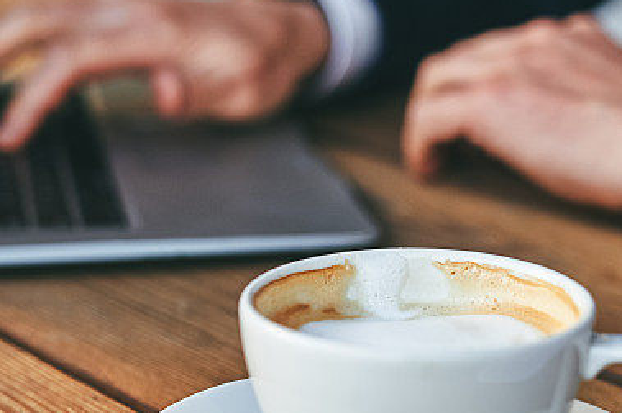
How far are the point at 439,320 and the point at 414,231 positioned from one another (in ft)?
1.07

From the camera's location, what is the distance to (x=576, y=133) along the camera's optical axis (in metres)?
0.71

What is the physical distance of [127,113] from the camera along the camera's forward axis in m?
0.91

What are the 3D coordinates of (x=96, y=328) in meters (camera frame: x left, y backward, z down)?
(0.10, -0.55, 0.06)

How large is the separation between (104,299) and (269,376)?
265 mm

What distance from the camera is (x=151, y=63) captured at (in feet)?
2.83

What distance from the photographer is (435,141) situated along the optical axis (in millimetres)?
781

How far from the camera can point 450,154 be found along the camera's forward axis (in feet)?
2.72

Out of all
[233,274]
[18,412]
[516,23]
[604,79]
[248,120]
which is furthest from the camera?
[516,23]

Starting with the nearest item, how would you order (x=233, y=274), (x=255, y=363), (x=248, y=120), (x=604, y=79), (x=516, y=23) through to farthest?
(x=255, y=363), (x=233, y=274), (x=604, y=79), (x=248, y=120), (x=516, y=23)

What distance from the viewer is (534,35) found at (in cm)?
80

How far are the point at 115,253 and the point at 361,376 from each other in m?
0.33

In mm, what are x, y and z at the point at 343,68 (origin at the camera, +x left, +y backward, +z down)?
(-28, -962, -116)

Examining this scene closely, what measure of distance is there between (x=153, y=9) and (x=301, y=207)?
0.27 metres

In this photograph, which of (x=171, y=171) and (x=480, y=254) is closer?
(x=480, y=254)

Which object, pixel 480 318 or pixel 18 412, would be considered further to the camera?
pixel 18 412

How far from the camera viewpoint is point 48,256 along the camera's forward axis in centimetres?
61

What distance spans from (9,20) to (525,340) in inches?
25.4

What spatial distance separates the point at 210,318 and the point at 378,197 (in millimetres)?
222

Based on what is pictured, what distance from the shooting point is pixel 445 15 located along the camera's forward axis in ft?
3.45

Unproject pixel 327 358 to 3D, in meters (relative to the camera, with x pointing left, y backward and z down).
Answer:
(0.00, -0.32, 0.04)

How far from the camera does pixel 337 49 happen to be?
95 centimetres

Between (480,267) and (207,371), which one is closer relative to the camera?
(480,267)
